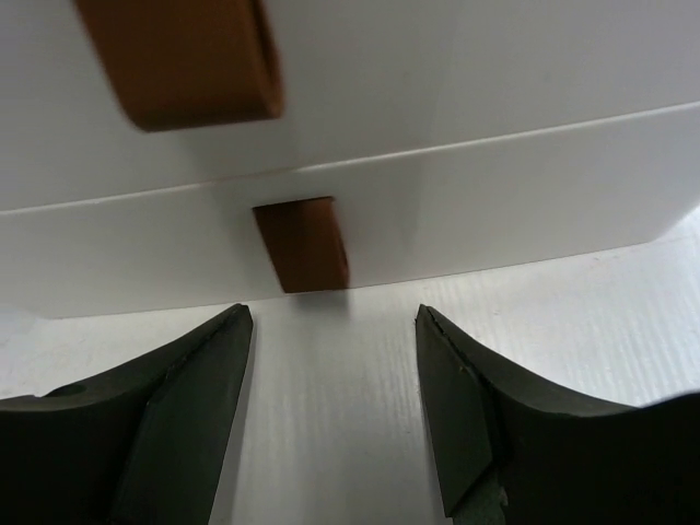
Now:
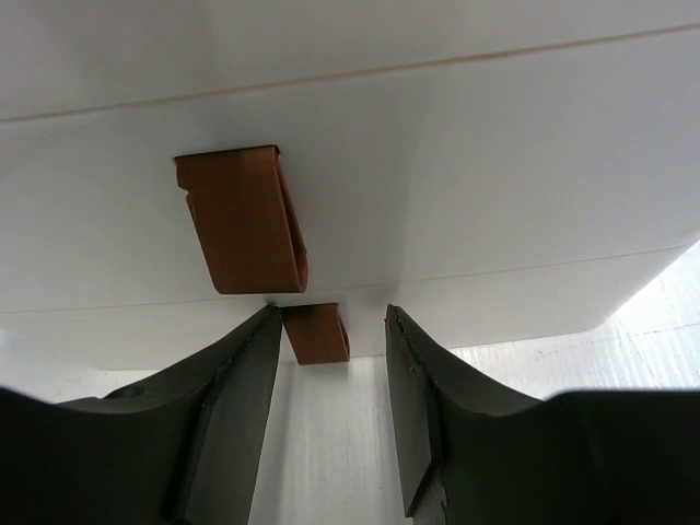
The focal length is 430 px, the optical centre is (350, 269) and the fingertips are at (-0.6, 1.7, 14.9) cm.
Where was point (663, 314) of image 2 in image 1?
out of view
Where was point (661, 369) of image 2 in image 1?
out of view
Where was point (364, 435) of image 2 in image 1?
[383, 372]
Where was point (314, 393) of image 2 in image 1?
[310, 324]
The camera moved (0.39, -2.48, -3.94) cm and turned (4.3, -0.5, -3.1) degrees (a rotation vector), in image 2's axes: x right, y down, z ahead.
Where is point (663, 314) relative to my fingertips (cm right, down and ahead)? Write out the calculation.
Match in image 1: out of view, so can't triangulate
Estimated depth ~ 19.2 cm
Right of the camera ~ 14.2 cm
Down from the camera ~ 2.1 cm
Offset = (right, down, depth) - fingertips = (14.2, 2.1, 19.2) - (-0.6, 1.7, 14.9) = (14.8, 0.4, 4.3) cm
Between the fingers? no
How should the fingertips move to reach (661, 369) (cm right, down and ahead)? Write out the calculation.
Match in image 1: out of view, so can't triangulate
Estimated depth ~ 18.1 cm
Right of the camera ~ 13.3 cm
Down from the camera ~ 4.3 cm
Offset = (right, down, depth) - fingertips = (13.3, 4.3, 18.1) - (-0.6, 1.7, 14.9) = (13.9, 2.6, 3.2) cm
Between the fingers? no
